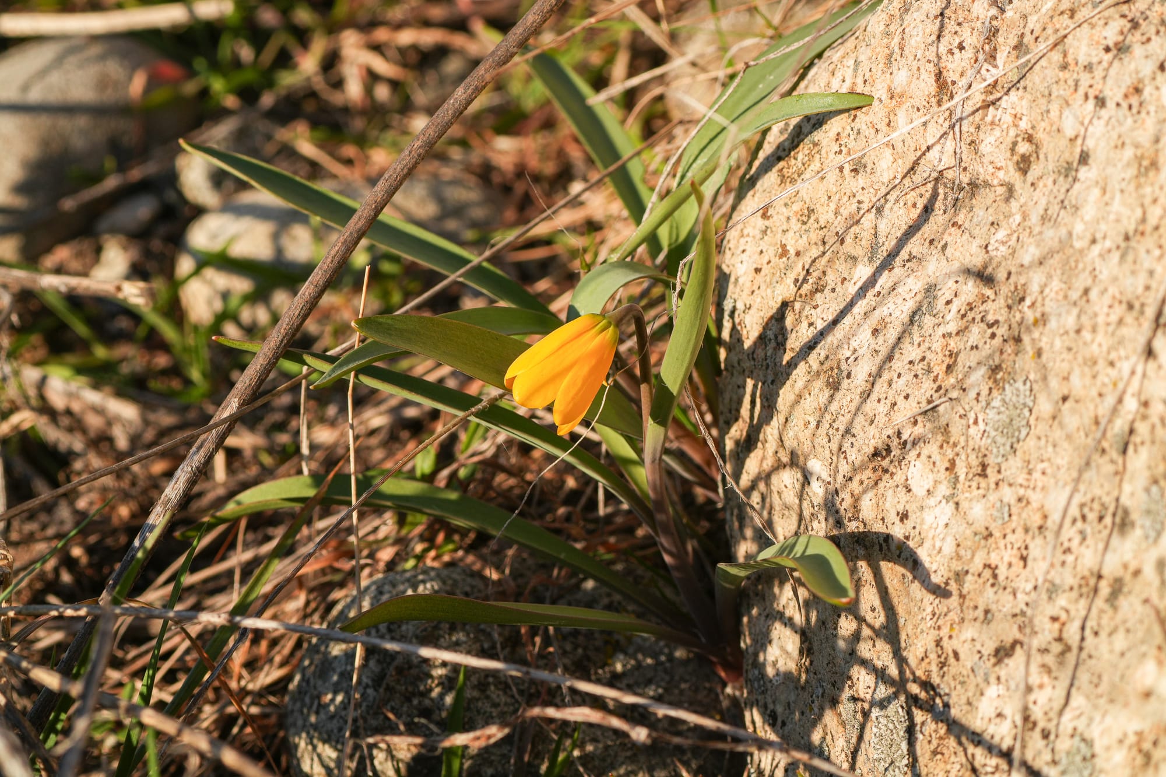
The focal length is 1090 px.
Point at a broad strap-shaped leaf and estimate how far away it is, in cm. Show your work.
Pixel: (445, 510)
Endpoints: (235, 496), (666, 608)
Apparent span = √((666 - 235)² + (608 - 496)²) = 445 px
Real span ≈ 11.7 cm
Distance from the camera = focal length · real span / apparent span = 1090 · 11.7 / 445 = 28.7 cm
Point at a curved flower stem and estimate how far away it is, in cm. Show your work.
Pixel: (662, 503)
Endpoints: (625, 305), (706, 643)
Apparent span = √((706 - 625)² + (643 - 305)²) = 348 px
Real span ≈ 8.8 cm
Distance from the camera = focal length · real span / apparent span = 1090 · 8.8 / 348 = 27.6 cm
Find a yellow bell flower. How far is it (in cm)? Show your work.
Pixel: (565, 369)
Endpoints: (527, 406), (611, 321)
Apparent span = √((611 - 527)² + (406 - 321)²) = 120 px
Real span ≈ 2.5 cm
Distance from the camera = focal length · real span / apparent span = 1090 · 2.5 / 120 = 22.7 cm
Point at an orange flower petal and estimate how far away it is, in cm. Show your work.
Pixel: (584, 380)
Endpoints: (558, 433), (614, 327)
Apparent span = √((614 - 558)² + (433 - 327)²) = 120 px
Real span ≈ 2.5 cm
Distance from the camera = focal length · real span / apparent span = 1090 · 2.5 / 120 = 22.7 cm
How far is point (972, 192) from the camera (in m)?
0.23
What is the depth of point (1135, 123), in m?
0.21
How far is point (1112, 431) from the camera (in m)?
0.20
